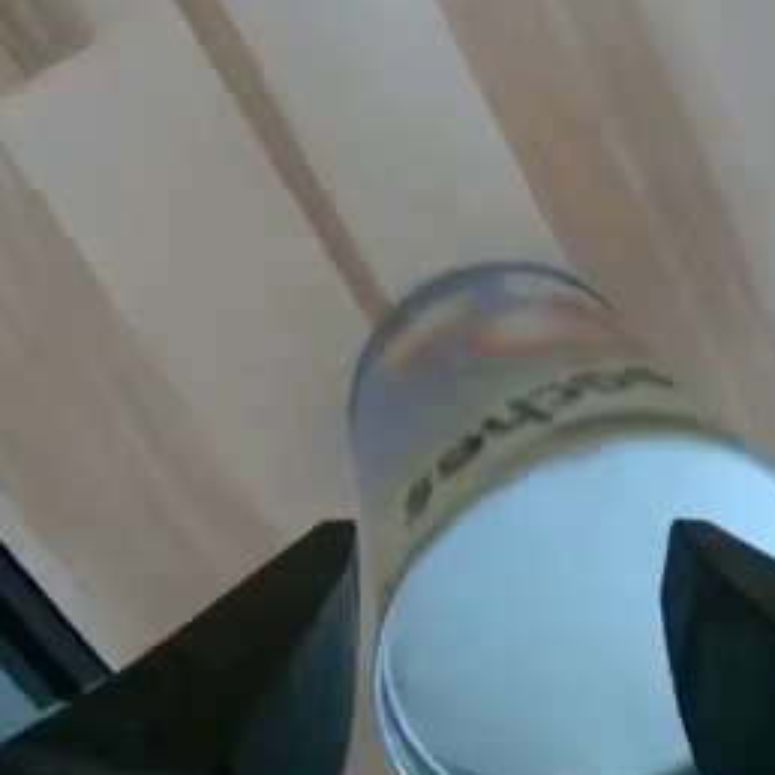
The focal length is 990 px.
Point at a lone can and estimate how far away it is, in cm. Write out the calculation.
Position in the image: (566, 569)
Edge pixels: (387, 748), (698, 414)
Span in pixels = √((698 - 387)² + (748 - 414)²) = 456 px
Physical span ≈ 5.9 cm
Depth = focal length · physical span / span in pixels = 990 · 5.9 / 456 = 12.8 cm
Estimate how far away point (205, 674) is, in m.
0.069
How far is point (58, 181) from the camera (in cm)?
19.6
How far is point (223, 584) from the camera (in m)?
0.230
